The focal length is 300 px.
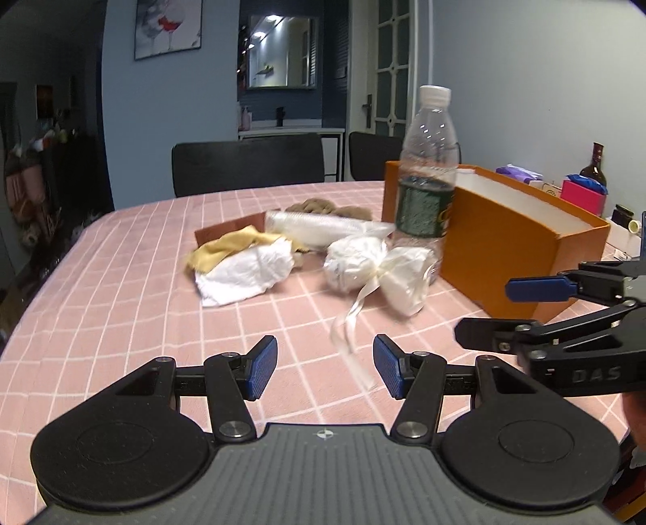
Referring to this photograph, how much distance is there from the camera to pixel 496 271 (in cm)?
28.5

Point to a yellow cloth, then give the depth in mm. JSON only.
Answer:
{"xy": [230, 246], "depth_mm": 329}

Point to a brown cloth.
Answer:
(327, 208)

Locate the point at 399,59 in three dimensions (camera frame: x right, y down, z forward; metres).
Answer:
(0.458, -1.287, 1.506)

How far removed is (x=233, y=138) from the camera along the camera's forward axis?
5.883ft

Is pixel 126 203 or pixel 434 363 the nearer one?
pixel 434 363

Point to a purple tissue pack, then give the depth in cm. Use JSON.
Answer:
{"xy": [519, 174], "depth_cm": 82.0}

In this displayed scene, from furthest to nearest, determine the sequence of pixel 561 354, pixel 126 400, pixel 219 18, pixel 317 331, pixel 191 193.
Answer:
pixel 219 18, pixel 191 193, pixel 317 331, pixel 561 354, pixel 126 400

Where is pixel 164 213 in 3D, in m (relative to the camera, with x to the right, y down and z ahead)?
(-0.342, -0.120, 0.576)

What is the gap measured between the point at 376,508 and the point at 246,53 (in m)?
2.606

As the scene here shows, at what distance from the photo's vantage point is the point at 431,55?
1129mm

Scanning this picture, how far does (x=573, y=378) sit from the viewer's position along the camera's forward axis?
85 millimetres

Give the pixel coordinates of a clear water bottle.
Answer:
[428,182]

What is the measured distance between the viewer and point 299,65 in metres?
2.199

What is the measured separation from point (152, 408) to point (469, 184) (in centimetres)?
59.8

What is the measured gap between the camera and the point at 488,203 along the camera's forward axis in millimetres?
280

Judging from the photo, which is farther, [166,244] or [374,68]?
[374,68]

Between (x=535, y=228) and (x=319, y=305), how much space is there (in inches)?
9.05

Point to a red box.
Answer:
(584, 196)

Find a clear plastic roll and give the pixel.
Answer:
[319,226]

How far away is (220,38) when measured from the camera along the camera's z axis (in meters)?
1.434

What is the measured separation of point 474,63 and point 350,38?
1.195 meters

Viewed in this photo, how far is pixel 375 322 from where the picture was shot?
0.293m
